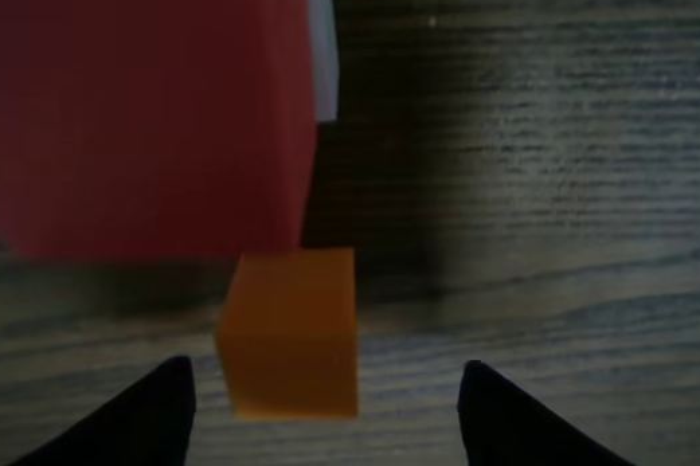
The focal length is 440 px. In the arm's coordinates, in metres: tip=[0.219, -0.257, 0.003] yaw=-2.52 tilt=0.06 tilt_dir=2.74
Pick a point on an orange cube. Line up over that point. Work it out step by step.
Orange cube: at (286, 329)
Where the gripper would land: (322, 386)
Error right in the image ≈ -0.005 m
Error up in the image ≈ 0.023 m
Image right, in the arm's axes = (cos(yaw), sin(yaw)) = (cos(-2.52), sin(-2.52)) = (-0.813, -0.582)
Image up, in the arm's axes = (-sin(yaw), cos(yaw)) = (0.582, -0.813)
Move = error right · image right + error up · image up = -0.005 · (-0.813, -0.582) + 0.023 · (0.582, -0.813) = (0.017, -0.016) m
Goal = tip + move = (0.219, -0.257) + (0.017, -0.016) = (0.236, -0.273) m
Distance to move = √(0.017² + (-0.016)²) = 0.023 m
Lined up to begin with (within 0.02 m)? 0.023 ≥ 0.02, so no
